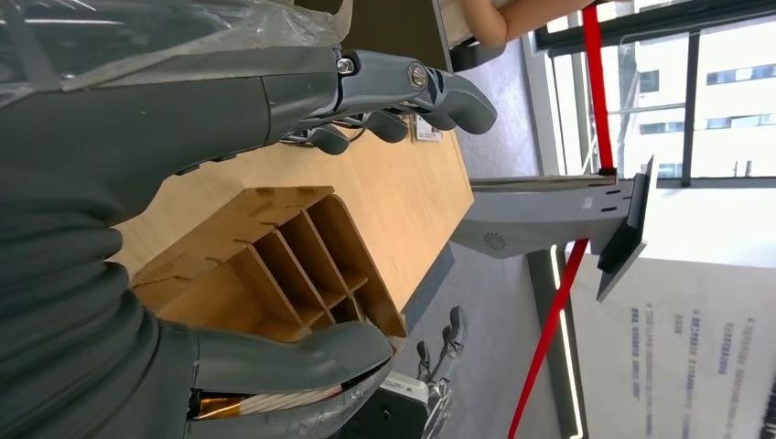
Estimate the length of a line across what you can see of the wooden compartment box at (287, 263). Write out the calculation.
Real size ≈ 17.9 cm
Edges: (142, 269), (372, 261)
Size in the image = √((372 - 142)² + (269 - 261)²) = 230 px
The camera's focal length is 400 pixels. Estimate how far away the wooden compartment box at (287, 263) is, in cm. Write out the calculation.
Depth = focal length · real size / size in the image = 400 · 17.9 / 230 = 31.1 cm
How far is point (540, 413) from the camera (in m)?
3.07
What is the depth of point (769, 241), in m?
2.21
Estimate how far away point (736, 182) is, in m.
2.64
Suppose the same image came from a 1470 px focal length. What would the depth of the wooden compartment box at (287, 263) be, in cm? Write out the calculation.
Depth = focal length · real size / size in the image = 1470 · 17.9 / 230 = 114.4 cm
